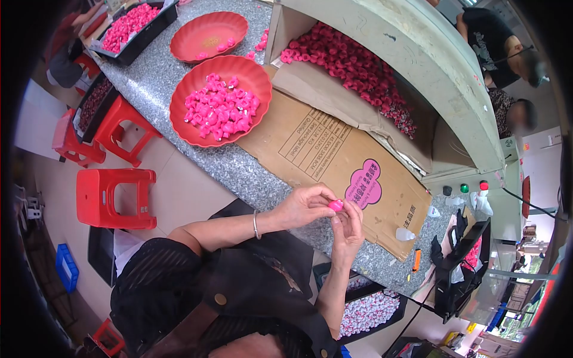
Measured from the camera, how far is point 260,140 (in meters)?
0.407

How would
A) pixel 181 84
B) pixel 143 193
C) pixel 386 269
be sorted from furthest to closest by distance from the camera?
pixel 143 193, pixel 386 269, pixel 181 84

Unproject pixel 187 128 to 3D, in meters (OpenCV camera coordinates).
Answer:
(-0.252, -0.115, 0.367)

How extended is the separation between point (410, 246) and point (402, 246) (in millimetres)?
43

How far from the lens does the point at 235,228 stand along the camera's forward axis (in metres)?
0.325

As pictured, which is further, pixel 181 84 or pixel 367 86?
pixel 367 86

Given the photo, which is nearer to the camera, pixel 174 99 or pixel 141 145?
pixel 174 99

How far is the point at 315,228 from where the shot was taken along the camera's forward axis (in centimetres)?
41.8

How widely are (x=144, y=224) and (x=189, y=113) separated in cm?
97.7

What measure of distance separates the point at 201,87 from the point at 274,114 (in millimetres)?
215

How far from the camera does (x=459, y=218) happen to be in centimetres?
50.9

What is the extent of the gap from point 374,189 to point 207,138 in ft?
1.403

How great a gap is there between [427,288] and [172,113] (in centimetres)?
96.8

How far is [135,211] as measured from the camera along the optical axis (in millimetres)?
784

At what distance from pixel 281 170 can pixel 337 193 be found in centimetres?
14.3

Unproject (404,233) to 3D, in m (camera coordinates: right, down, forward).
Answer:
(0.289, 0.149, 0.407)

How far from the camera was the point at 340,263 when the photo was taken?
313 millimetres

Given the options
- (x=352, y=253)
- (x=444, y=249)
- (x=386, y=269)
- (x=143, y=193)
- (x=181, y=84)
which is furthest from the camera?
(x=143, y=193)

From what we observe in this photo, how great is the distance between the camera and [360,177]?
444 mm

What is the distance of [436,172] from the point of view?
0.407 m

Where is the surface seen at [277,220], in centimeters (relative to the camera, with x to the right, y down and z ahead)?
(-3.1, 7.9, 33.0)

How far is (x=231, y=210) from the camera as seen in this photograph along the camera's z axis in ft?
1.847
